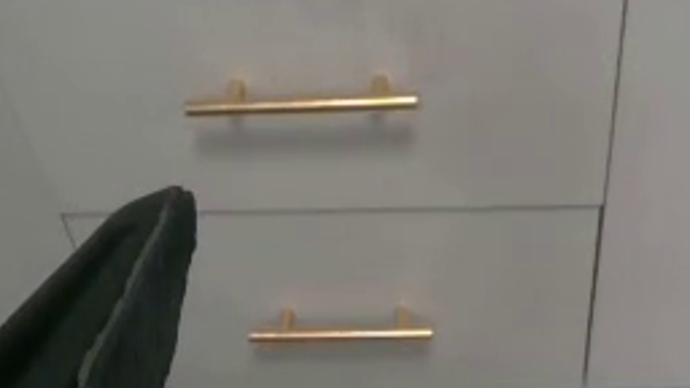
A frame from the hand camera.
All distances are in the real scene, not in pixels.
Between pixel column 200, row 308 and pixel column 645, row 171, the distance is 37 cm.
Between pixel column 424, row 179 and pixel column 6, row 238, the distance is 32 cm.
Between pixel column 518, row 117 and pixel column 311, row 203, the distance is 16 cm.
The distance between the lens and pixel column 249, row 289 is 71 cm.
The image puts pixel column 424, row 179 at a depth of 63 cm.
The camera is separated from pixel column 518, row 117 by 59 cm.
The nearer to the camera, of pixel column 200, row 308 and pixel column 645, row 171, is pixel column 645, row 171.
